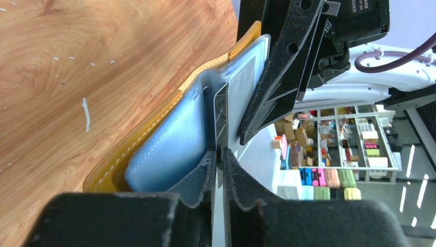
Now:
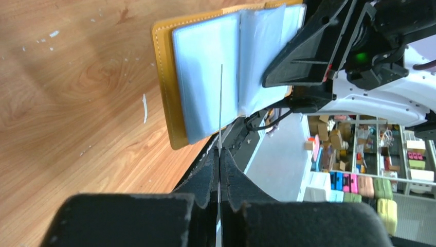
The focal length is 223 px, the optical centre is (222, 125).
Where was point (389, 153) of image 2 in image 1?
[349, 144]
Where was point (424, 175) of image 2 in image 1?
[379, 161]
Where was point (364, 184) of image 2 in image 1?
[330, 177]
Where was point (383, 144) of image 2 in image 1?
[343, 137]
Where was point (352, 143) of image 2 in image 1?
[316, 139]
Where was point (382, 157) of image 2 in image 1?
[343, 149]
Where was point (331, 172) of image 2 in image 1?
[301, 169]
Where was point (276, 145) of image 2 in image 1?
hidden
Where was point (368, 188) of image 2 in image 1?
[334, 179]
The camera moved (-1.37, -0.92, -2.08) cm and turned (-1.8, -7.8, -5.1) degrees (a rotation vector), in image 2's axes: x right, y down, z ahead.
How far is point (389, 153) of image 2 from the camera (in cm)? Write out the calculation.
Same point in image 1: (349, 144)
Lens distortion: small
Without the rotation = (349, 144) rotated by (1.8, 7.8, 5.1) degrees = (390, 152)
Shift in x = 390 - 389 = 1 px, too small to triangulate
Depth by eye ≈ 404.1 cm
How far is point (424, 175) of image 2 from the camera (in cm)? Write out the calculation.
Same point in image 1: (379, 161)
Lens distortion: small
Without the rotation = (379, 161) rotated by (1.8, 7.8, 5.1) degrees = (424, 174)
Shift in y = 174 - 175 = -1 px, too small to triangulate
Depth by eye ≈ 359.4 cm
